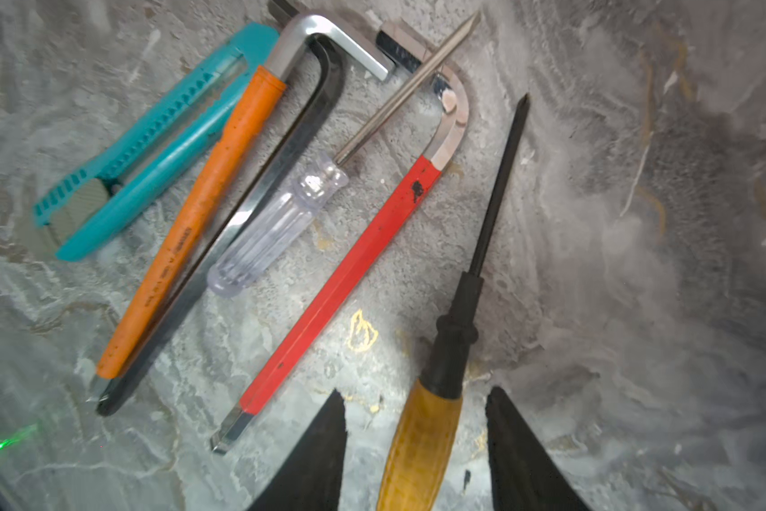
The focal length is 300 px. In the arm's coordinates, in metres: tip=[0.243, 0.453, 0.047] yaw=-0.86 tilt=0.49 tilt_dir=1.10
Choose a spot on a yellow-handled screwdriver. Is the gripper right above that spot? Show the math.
Yellow-handled screwdriver: at (418, 442)
Where the gripper would land: (416, 378)
Error right in the image ≈ 0.001 m
Error up in the image ≈ -0.021 m
Image right, in the arm's axes = (cos(yaw), sin(yaw)) = (cos(-0.86), sin(-0.86)) = (0.652, -0.758)
Image up, in the arm's axes = (-sin(yaw), cos(yaw)) = (0.758, 0.652)
Move = error right × image right + error up × image up = 0.001 × (0.652, -0.758) + (-0.021) × (0.758, 0.652) = (-0.015, -0.014) m
Goal = tip + move = (0.243, 0.453) + (-0.015, -0.014) = (0.228, 0.439) m
Distance to move = √((-0.015)² + (-0.014)²) = 0.021 m
Lined up (within 0.02 m)? 0.021 ≥ 0.02, so no
